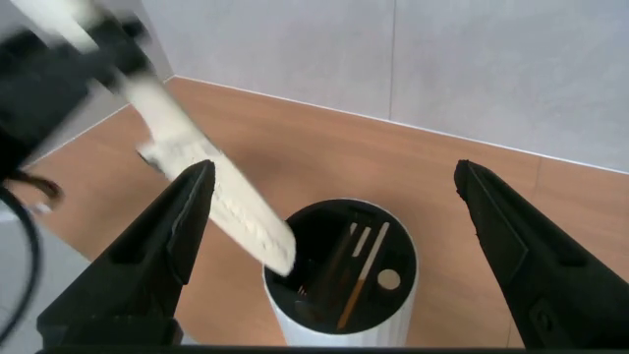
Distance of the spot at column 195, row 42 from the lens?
913 millimeters.
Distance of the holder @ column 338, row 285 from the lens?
295 millimeters.
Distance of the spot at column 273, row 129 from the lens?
796 millimeters.
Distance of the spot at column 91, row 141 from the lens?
899 millimeters.
